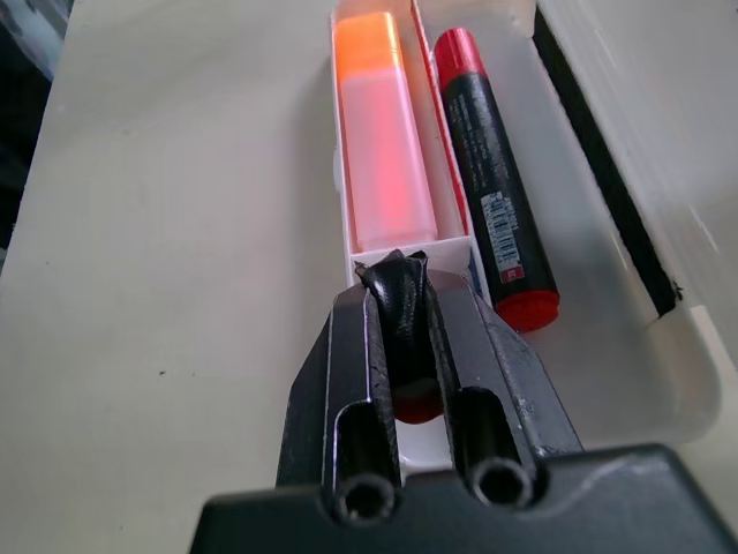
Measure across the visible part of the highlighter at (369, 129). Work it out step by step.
Actual size: about 2.5 cm
Edge pixels: (342, 134), (415, 123)
Size in pixels = sqrt((415 - 342)^2 + (134 - 123)^2) = 74 px
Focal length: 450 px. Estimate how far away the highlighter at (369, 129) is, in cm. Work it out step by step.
Distance = focal length * actual size / size in pixels = 450 * 2.5 / 74 = 15.2 cm
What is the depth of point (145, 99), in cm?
20.5
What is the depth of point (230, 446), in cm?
12.7
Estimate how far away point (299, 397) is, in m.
0.068
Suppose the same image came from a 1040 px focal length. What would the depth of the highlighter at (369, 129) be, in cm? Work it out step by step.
Distance = focal length * actual size / size in pixels = 1040 * 2.5 / 74 = 35.1 cm
